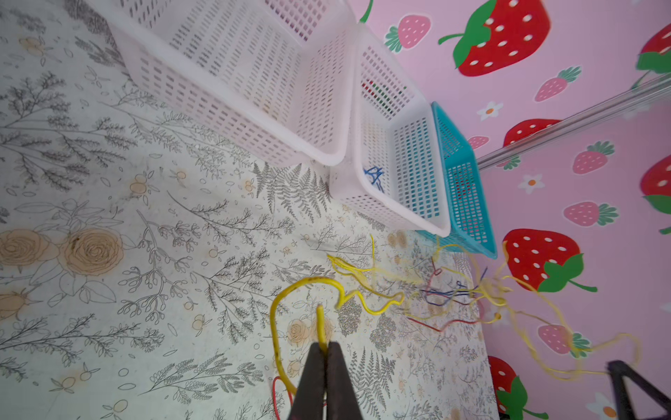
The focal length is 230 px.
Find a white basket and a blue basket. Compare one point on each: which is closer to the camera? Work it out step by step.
White basket: pixel (250, 64), depth ~ 36.5 cm
Blue basket: pixel (471, 216), depth ~ 67.7 cm
Compare the depths: 36.5 < 67.7
Closer to the camera: white basket
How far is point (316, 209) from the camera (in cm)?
38.2
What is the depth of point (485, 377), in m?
0.61
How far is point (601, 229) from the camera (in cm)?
59.2
